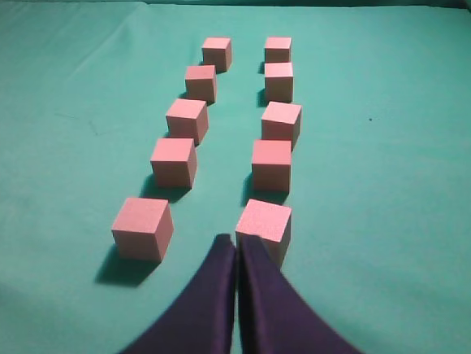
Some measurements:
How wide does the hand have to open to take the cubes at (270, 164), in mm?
28 mm or so.
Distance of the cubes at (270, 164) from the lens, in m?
Roughly 0.298 m.
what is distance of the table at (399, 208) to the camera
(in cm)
I'd estimate 29.4 cm.
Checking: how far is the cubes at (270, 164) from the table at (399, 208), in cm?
Best guess: 9.9 cm.
